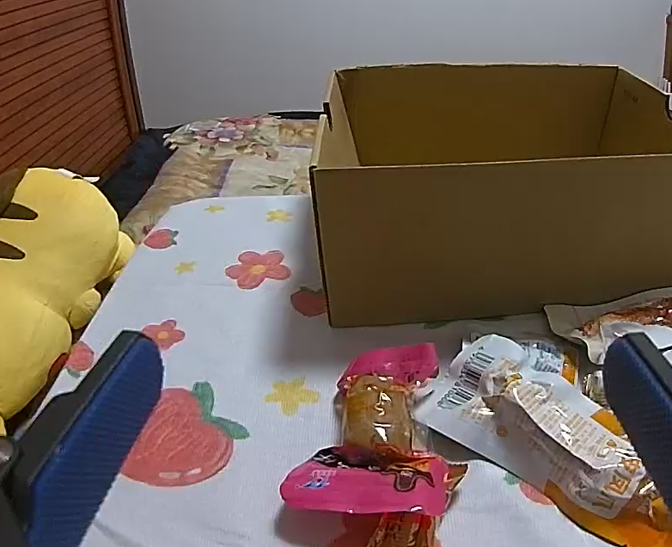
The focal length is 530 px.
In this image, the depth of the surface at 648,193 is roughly 29 cm.
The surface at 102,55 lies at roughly 106 cm from the camera.
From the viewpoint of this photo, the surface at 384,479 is 23 cm away.
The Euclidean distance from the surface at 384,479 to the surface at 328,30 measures 206 cm.
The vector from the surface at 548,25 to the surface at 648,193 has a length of 202 cm.
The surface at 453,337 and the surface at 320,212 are 12 cm apart.
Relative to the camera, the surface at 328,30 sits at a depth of 199 cm.
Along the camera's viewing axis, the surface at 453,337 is 35 cm out.
